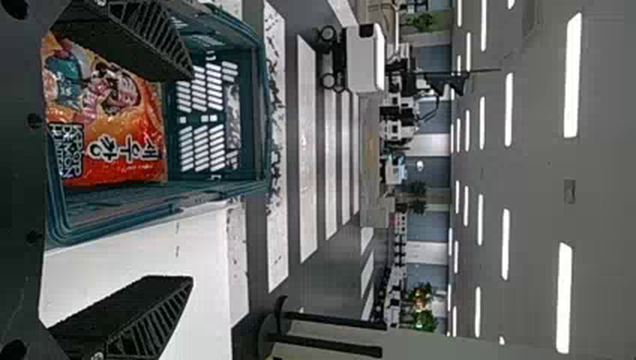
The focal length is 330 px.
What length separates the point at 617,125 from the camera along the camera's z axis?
8.744ft

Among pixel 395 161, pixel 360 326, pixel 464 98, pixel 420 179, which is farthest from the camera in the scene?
pixel 420 179

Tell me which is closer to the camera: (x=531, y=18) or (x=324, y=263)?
(x=324, y=263)

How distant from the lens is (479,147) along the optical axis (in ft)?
27.158

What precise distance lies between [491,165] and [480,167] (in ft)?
4.012

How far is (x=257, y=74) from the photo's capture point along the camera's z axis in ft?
1.442

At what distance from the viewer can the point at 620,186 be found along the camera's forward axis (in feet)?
8.595

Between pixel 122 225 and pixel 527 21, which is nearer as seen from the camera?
pixel 122 225

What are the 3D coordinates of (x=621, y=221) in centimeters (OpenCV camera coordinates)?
(243.1, 34.3, 258.3)

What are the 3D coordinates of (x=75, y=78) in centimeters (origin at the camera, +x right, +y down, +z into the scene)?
(-22.8, -9.4, 30.3)

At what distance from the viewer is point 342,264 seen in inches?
201.65

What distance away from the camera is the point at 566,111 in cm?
347.5

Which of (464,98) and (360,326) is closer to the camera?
(360,326)

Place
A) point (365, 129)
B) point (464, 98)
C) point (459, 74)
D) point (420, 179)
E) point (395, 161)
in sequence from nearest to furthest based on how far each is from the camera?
point (459, 74), point (365, 129), point (395, 161), point (464, 98), point (420, 179)

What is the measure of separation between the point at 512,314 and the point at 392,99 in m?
5.857

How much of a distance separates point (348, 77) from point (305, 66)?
29.54 inches

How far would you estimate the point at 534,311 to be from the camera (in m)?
4.332

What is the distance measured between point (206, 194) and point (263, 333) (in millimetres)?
2356

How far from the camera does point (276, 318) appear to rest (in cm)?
270.0

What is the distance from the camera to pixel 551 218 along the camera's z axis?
12.778ft

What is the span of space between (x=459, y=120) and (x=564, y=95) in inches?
334.08

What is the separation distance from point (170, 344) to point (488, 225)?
781.1 cm

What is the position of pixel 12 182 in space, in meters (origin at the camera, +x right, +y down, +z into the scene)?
(-0.110, 0.001, 0.116)
